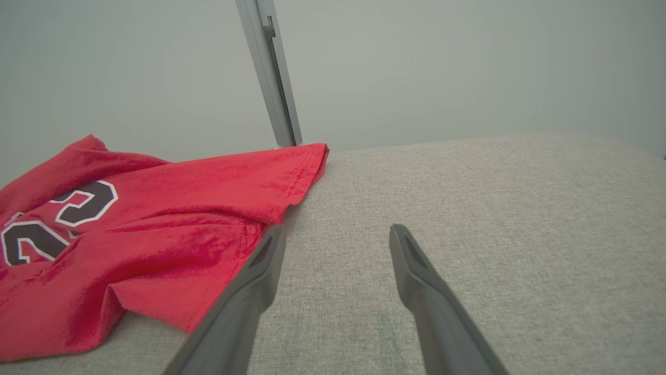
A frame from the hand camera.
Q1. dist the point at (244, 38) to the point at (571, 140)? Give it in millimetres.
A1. It comes to 548 millimeters.

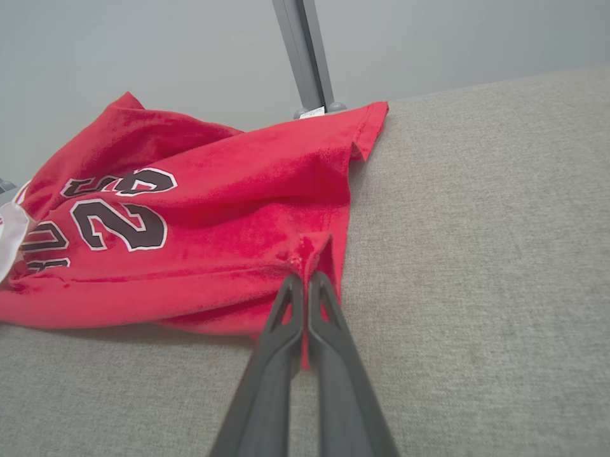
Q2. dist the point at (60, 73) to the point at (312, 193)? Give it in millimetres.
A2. It comes to 752 millimeters.

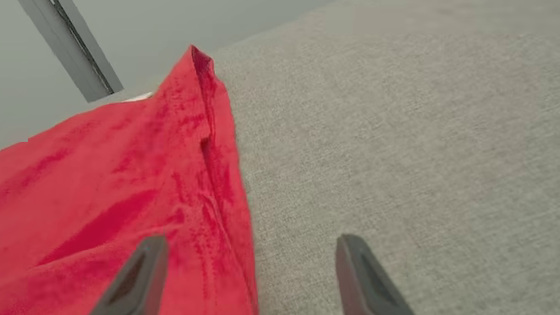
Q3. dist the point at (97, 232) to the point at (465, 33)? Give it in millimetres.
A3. It comes to 225 millimeters.

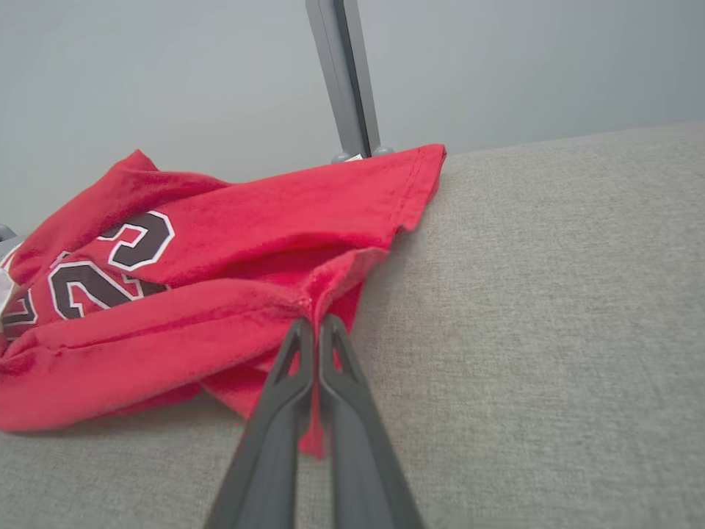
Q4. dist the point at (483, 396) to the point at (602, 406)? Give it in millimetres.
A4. It comes to 38 millimeters.

